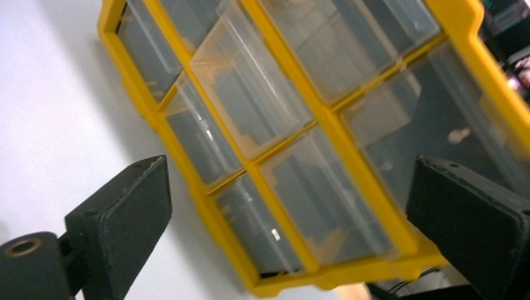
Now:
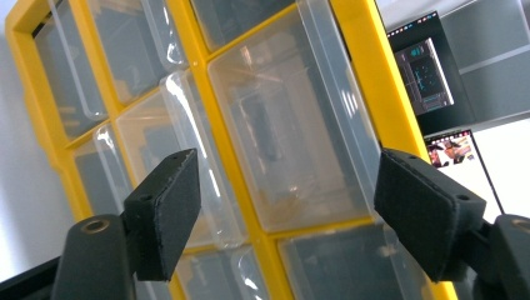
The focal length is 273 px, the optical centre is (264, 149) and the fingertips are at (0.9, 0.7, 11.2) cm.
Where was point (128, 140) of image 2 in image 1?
[201, 79]
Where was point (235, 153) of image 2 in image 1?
[288, 48]
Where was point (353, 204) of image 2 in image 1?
[394, 48]
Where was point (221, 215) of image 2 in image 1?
[291, 105]
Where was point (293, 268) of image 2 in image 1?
[356, 129]
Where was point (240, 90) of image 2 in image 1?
out of view
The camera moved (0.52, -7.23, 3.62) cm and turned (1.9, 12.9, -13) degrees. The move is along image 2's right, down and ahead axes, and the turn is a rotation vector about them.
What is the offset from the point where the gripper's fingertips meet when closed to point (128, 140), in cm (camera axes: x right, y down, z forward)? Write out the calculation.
Same point in image 1: (201, 79)
Lens distortion: small
Without the rotation = (201, 79) rotated by (-1.9, -12.9, 13) degrees = (151, 63)
Shift in y = 63 - 140 = -77 px
Pixels from centre = 63 - 149 = -86 px
Depth = (focal length × move down - pixels from centre × move ahead) / shift = (273 × (-7.23) - (-86) × 3.62) / (-77) = (-1973.79 - (-311.32)) / (-77) = -1662.47 / (-77) = 21.6 cm
Right of the camera = (x - centre x) × depth / focal length = (128 - 264) × 21.6 / 273 = -10.8 cm
Down from the camera = (y - centre y) × depth / focal length = (140 - 149) × 21.6 / 273 = -0.7 cm
From the fingertips = (right, down, depth) - fingertips = (-10.8, -0.7, 21.6) - (0.9, 0.7, 11.2) = (-11.7, -1.4, 10.4) cm
If I closed now, would that point be between the fingertips? no
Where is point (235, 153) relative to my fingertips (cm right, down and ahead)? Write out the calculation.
Same point in image 1: (288, 48)
Lens distortion: small
Without the rotation = (288, 48) rotated by (-1.9, -12.9, 13) degrees = (248, 59)
Shift in y = 59 - 153 = -94 px
Pixels from centre = 59 - 149 = -90 px
Depth = (focal length × move down - pixels from centre × move ahead) / shift = (273 × (-7.23) - (-90) × 3.62) / (-94) = (-1973.79 - (-325.8)) / (-94) = -1647.99 / (-94) = 17.5 cm
Right of the camera = (x - centre x) × depth / focal length = (235 - 264) × 17.5 / 273 = -1.9 cm
Down from the camera = (y - centre y) × depth / focal length = (153 - 149) × 17.5 / 273 = 0.3 cm
From the fingertips = (right, down, depth) - fingertips = (-1.9, 0.3, 17.5) - (0.9, 0.7, 11.2) = (-2.8, -0.4, 6.3) cm
If I closed now, would that point be between the fingertips? no
